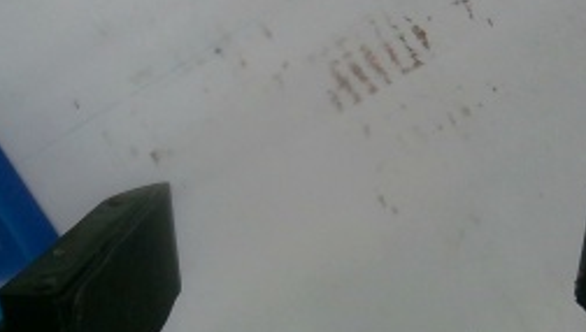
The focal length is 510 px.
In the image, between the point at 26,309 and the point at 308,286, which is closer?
the point at 26,309

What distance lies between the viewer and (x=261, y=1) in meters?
0.32

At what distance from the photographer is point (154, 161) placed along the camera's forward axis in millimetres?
322

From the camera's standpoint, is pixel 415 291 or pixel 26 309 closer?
pixel 26 309

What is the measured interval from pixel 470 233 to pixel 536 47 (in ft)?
0.41

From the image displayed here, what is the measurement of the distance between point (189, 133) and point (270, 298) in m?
0.12

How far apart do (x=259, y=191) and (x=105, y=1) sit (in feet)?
0.49

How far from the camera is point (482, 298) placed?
31.4 centimetres

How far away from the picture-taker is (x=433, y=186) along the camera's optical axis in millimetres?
313

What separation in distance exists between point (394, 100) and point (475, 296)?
13.5 centimetres

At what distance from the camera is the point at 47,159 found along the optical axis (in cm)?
32.5

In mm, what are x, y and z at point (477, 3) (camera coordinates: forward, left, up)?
(308, -115, 101)

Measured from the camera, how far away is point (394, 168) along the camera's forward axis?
0.31 metres

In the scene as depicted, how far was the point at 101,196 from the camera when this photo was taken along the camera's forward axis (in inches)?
12.77

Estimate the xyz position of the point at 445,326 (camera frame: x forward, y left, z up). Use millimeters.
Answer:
(316, -98, -103)

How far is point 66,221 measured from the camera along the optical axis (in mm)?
326

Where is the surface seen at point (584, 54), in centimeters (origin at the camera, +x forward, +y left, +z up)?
(30.5, -18.3, 7.0)

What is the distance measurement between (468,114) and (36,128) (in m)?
0.27

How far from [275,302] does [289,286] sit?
0.045ft

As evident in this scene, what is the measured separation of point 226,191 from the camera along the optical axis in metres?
0.32
